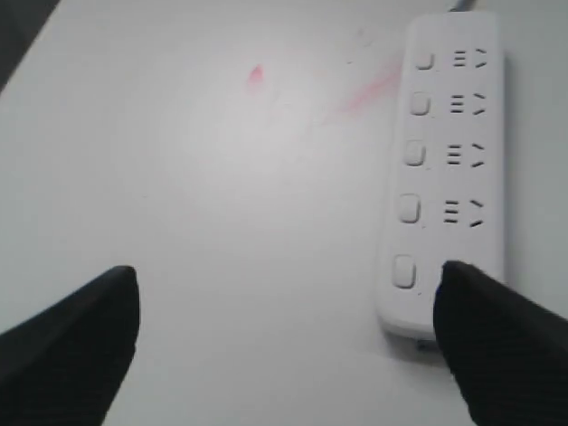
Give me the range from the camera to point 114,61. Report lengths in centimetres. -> about 44.8 cm
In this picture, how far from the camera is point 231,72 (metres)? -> about 0.404 m
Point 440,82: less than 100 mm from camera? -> no
